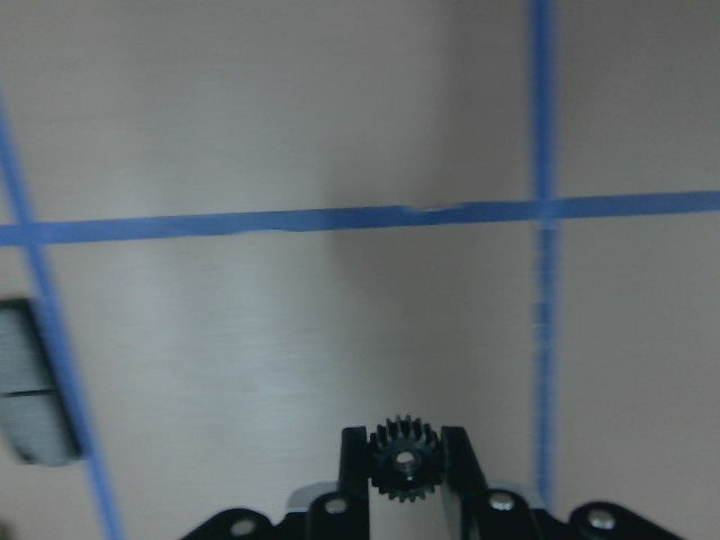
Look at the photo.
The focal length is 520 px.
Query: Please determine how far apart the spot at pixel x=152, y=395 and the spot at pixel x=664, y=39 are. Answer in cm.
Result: 28.4 cm.
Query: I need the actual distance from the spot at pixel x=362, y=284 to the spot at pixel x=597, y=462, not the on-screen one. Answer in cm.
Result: 16.4 cm.
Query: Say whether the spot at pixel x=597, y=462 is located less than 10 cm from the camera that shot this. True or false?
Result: False.
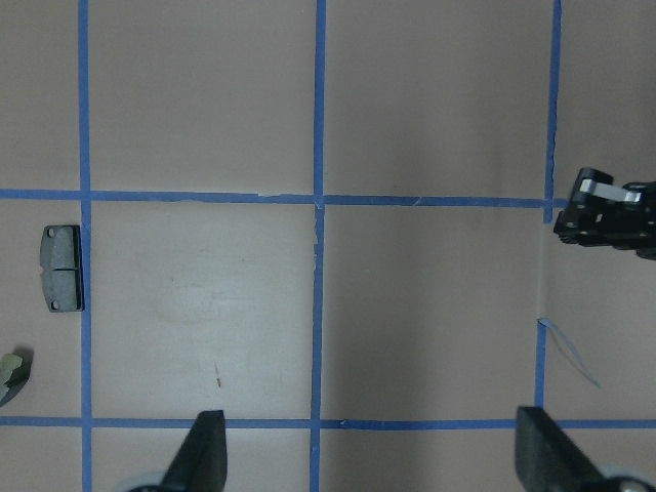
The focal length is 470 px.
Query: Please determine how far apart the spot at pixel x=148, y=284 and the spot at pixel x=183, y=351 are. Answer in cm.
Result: 7.9 cm.
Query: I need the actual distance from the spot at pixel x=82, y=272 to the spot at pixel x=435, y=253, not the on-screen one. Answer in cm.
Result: 36.7 cm.
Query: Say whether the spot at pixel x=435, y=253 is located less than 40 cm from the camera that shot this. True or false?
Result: False.
